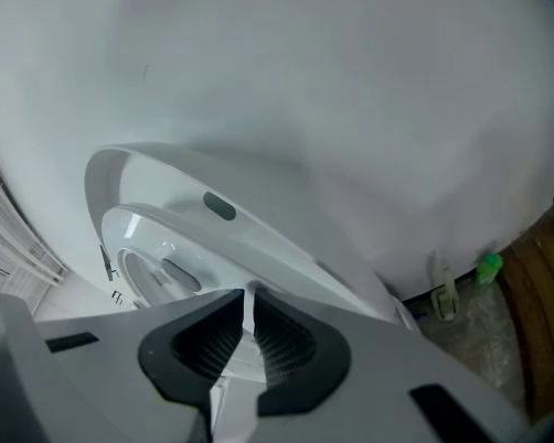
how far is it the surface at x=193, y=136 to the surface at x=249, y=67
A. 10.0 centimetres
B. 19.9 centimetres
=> A. 10.0 centimetres
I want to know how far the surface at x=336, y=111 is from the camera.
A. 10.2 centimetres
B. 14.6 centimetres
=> B. 14.6 centimetres
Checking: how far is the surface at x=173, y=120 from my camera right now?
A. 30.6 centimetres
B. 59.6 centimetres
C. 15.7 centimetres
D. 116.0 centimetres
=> C. 15.7 centimetres
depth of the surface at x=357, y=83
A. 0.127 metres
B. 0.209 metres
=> A. 0.127 metres
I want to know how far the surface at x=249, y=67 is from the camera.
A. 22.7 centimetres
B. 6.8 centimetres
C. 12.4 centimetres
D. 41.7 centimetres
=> C. 12.4 centimetres
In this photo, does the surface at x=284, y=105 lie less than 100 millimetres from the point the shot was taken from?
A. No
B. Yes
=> A. No
